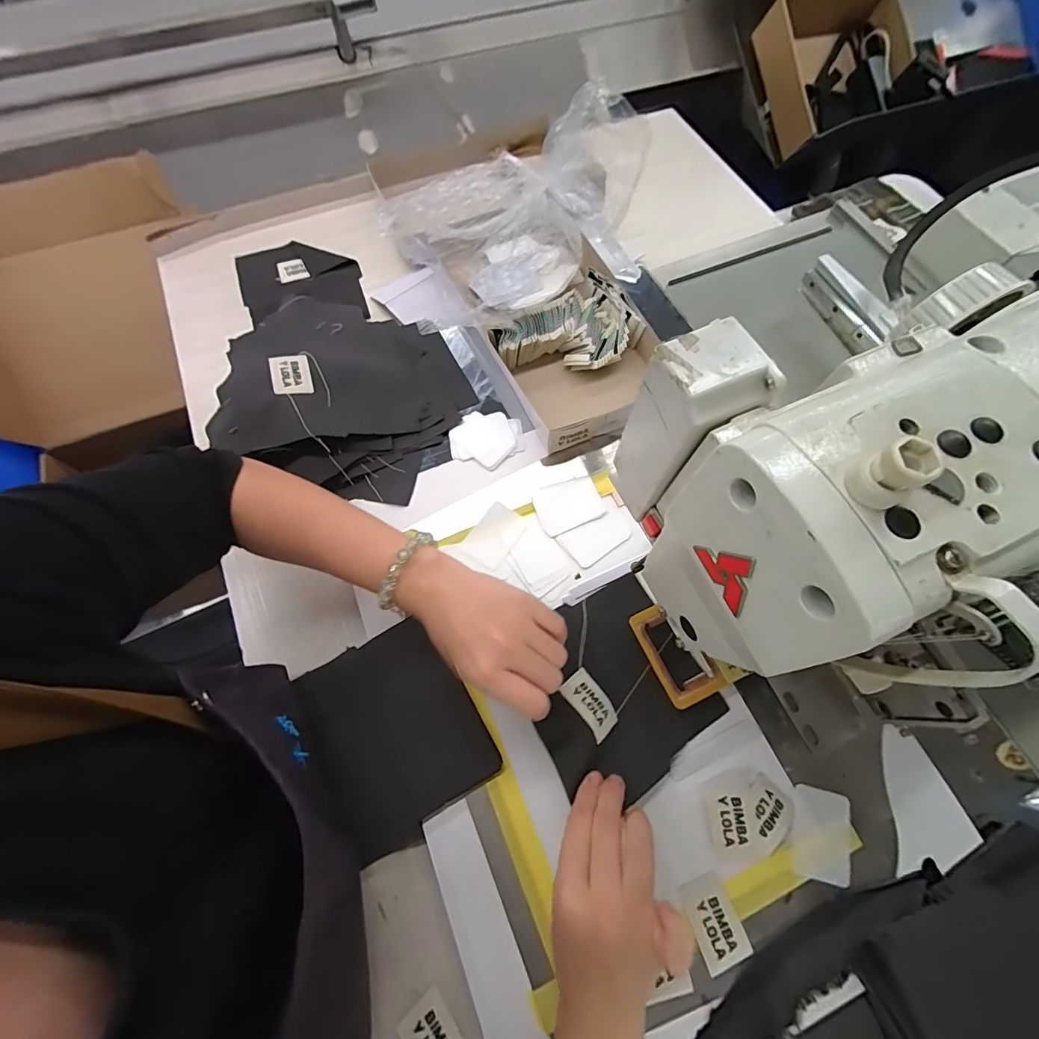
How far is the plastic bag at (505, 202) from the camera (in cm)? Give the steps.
Endpoints: (407, 262), (647, 125)
Actual size ≈ 31.8 cm
Apparent size = √((647 − 407)² + (262 − 125)²) = 276 px
Focal length ≈ 450 px
Depth = focal length × actual size / apparent size = 450 × 31.8 / 276 = 51.8 cm
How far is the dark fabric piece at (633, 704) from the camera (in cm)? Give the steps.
Endpoints: (559, 609), (671, 763)
Actual size ≈ 15.4 cm
Apparent size = √((671 − 559)² + (763 − 609)²) = 190 px
Depth = focal length × actual size / apparent size = 450 × 15.4 / 190 = 36.5 cm
